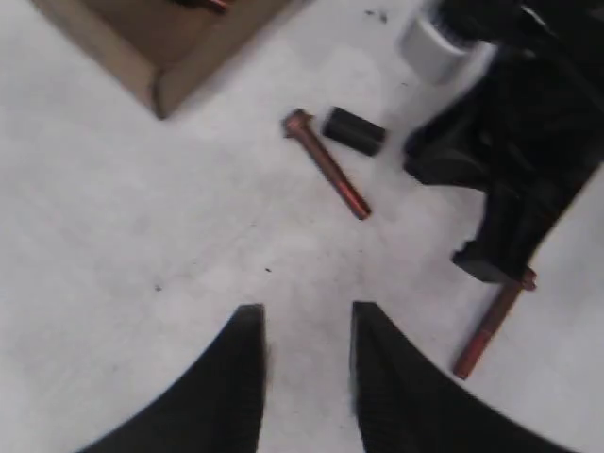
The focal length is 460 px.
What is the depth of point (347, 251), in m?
0.263
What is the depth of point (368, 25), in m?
0.296
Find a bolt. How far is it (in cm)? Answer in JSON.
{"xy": [328, 170], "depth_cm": 26.8}
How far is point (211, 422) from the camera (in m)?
0.068
